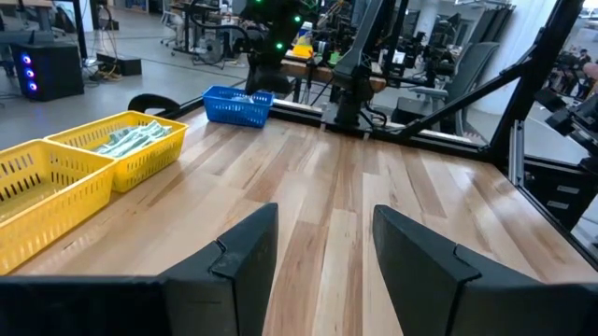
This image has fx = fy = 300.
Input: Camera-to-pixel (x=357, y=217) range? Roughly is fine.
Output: 0.43 m, roughly.
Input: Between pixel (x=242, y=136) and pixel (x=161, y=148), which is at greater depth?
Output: I'd go with pixel (x=242, y=136).
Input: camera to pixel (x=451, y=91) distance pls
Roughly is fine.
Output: Looks like 1.88 m.
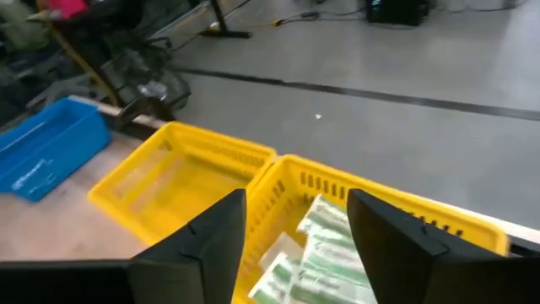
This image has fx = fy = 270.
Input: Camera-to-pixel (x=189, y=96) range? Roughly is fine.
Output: 2.21 m, roughly.
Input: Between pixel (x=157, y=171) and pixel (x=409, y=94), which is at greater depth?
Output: I'd go with pixel (x=409, y=94).
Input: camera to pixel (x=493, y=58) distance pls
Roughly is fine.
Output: Looks like 1.70 m.
